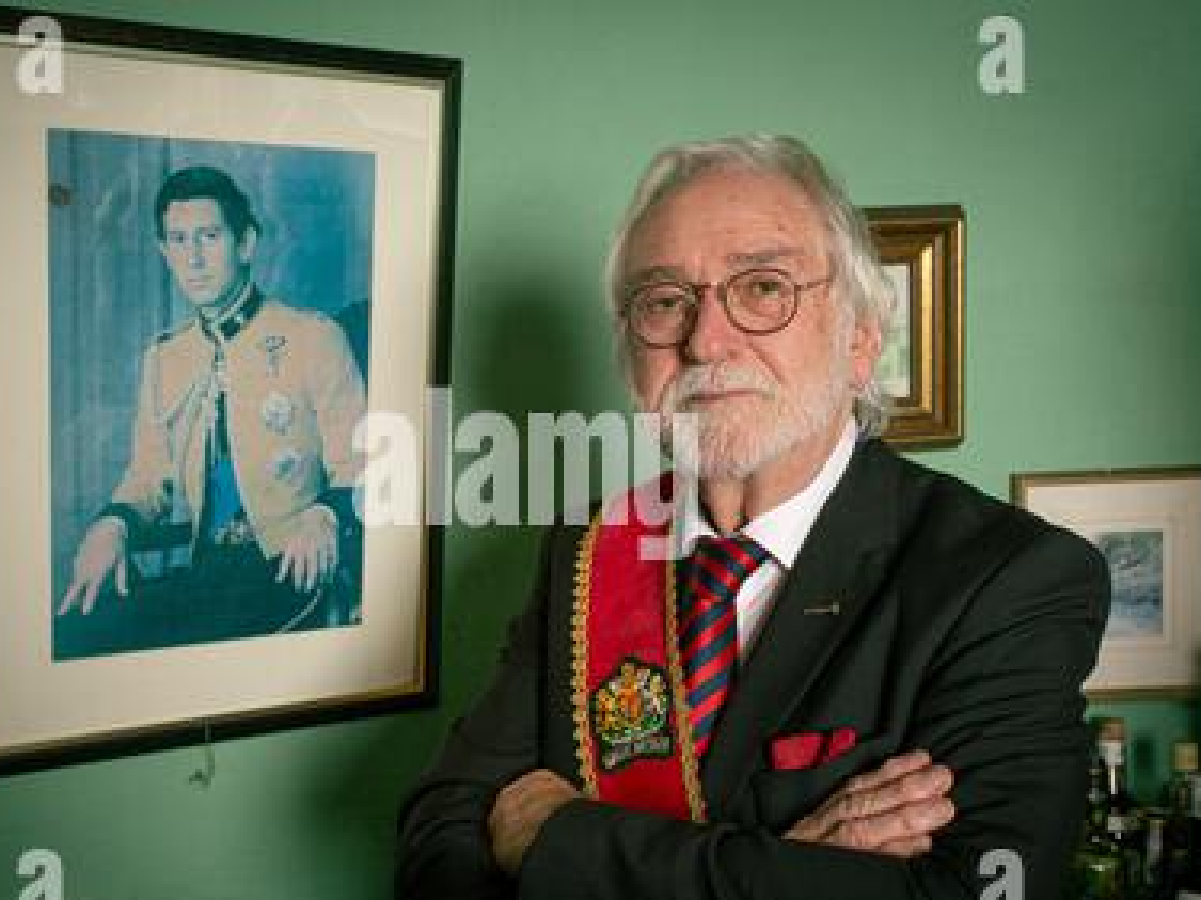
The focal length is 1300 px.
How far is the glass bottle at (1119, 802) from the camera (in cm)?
196.6
